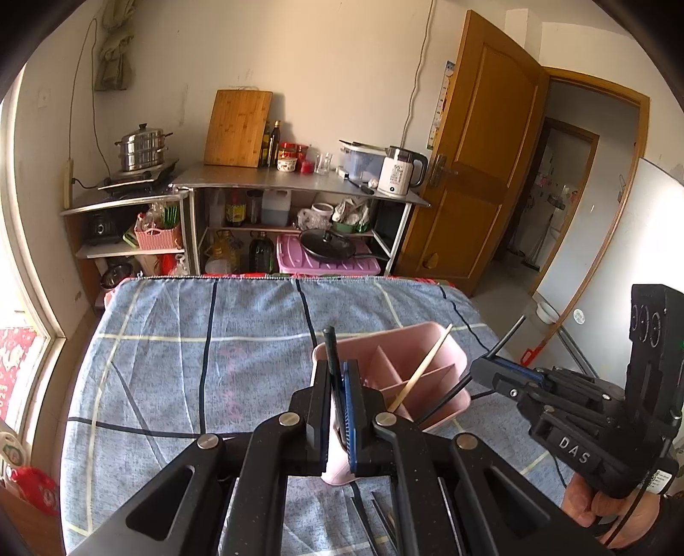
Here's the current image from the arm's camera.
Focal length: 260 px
What distance is there between the surface at (235, 216) and the wooden chopstick seen at (423, 368) in inches? Reply in plain English. If it isn't there, say skip. -> About 54.1 inches, straight-line.
What depth would a depth sensor at the camera report for the kettle in inches? Reply in plain English. If it isn't there, say skip. -> 42.4 inches from the camera.
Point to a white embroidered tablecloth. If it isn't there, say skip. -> skip
